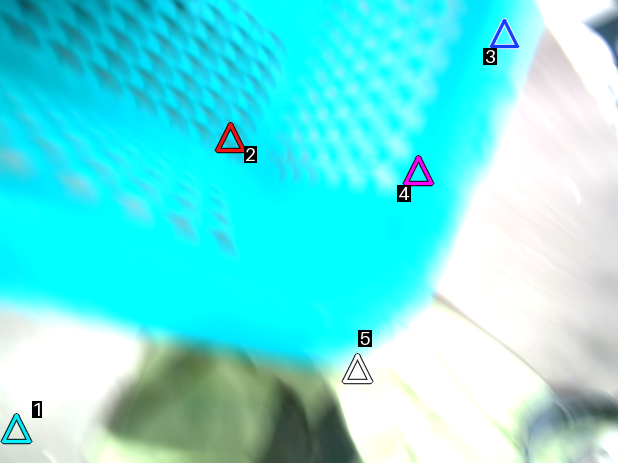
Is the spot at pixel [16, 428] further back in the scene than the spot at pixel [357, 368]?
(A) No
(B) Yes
A

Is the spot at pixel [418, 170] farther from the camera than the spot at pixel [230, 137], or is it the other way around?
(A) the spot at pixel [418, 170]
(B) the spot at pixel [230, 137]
B

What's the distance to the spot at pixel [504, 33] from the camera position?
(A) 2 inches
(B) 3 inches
B

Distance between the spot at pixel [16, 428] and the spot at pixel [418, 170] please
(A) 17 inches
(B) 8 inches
B

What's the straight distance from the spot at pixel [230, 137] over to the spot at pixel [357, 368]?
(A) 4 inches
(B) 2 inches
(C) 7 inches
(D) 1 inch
C

